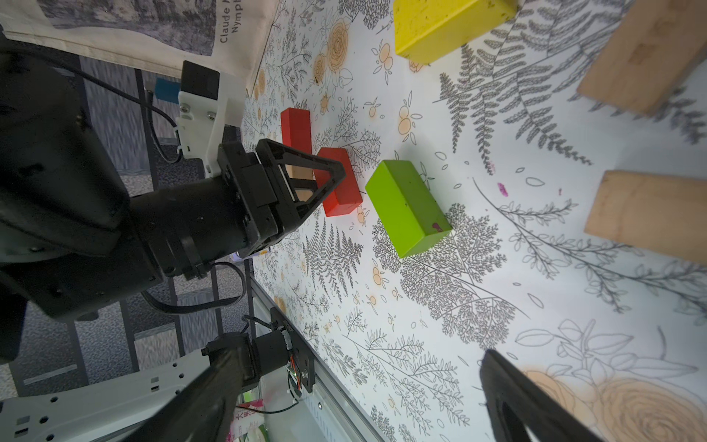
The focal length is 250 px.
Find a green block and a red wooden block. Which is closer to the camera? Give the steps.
Green block: at (416, 224), depth ~ 15.8 cm
Red wooden block: at (293, 117), depth ~ 30.5 cm
Depths: 15.8 < 30.5
Closer: green block
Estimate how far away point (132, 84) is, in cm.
52.1
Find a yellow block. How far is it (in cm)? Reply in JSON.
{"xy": [435, 25], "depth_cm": 13.3}
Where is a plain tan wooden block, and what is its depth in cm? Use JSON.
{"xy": [649, 210], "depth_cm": 9.0}
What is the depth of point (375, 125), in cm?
22.2
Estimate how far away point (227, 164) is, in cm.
17.4
